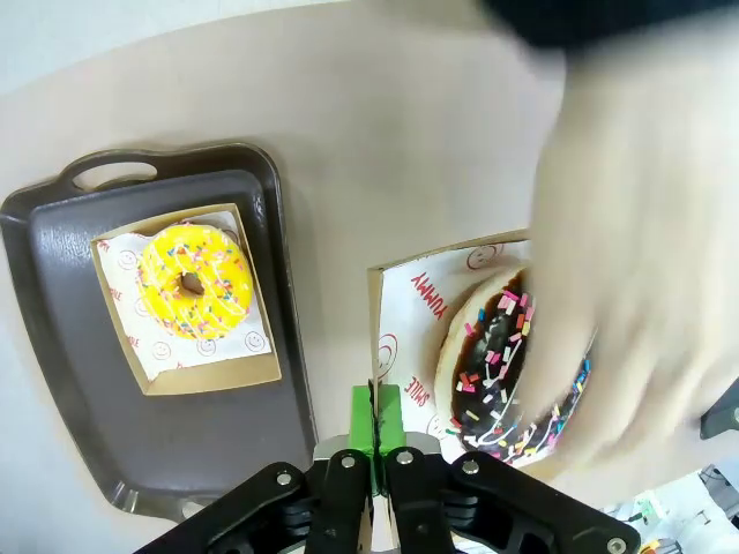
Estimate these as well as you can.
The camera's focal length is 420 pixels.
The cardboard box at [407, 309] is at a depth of 5.6 in.
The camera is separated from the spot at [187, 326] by 11.8 in.
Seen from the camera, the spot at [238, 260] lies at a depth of 11.4 in.
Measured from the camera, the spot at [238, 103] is 11.5 in away.
